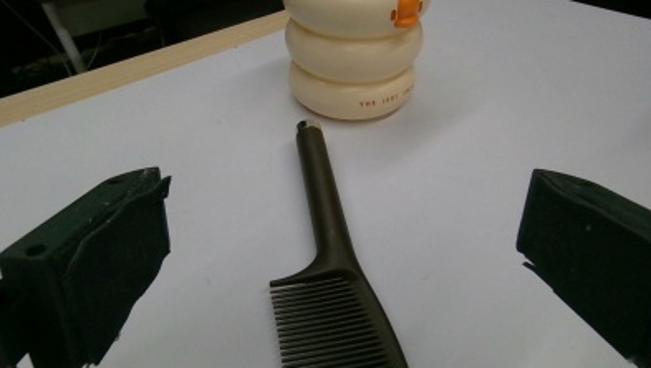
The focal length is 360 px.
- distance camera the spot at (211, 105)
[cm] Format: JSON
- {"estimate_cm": 29.5}
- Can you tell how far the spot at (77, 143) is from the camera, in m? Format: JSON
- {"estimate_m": 0.258}
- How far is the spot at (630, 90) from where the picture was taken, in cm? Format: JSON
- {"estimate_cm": 31.5}
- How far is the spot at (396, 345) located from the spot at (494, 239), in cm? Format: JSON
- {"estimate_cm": 8.8}
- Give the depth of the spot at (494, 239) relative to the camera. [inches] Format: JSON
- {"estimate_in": 8.0}
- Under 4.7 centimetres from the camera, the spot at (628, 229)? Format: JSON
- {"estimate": false}
